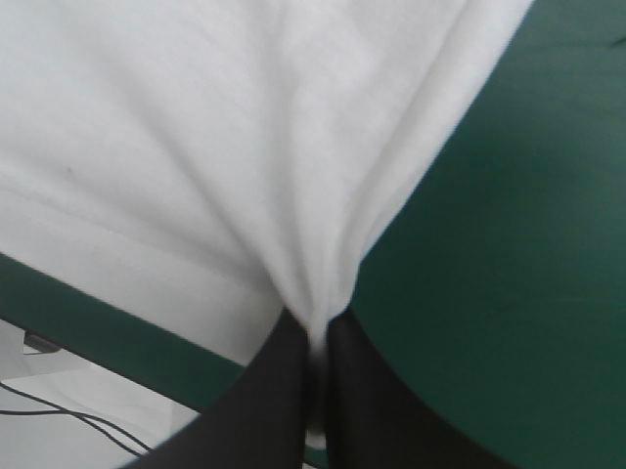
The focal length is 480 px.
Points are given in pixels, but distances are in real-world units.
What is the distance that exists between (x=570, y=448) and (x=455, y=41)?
0.447 ft

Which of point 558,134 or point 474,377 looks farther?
point 474,377

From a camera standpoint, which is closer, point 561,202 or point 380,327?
point 561,202

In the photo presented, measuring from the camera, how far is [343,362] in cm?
9.0

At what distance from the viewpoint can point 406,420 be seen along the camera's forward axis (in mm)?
72

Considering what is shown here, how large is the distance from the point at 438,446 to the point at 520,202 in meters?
0.085

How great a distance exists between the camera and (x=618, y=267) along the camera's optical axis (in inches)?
5.26

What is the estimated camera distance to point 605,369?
147 mm

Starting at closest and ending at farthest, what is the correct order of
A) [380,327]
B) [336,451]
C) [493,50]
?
1. [336,451]
2. [493,50]
3. [380,327]

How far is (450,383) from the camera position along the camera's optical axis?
0.524 feet

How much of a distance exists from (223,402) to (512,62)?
0.099 meters

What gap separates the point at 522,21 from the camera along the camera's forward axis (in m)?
0.113

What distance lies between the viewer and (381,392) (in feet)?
0.264

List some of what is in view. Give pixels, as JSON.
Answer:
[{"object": "T-shirt", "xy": [226, 137]}]

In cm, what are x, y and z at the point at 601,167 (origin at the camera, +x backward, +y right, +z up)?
(-12.4, 7.3, 1.1)

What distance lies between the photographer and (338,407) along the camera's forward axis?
0.081 metres

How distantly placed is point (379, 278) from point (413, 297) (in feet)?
0.040

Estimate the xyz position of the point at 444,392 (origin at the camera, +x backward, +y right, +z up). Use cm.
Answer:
(-16.2, 4.4, -6.0)
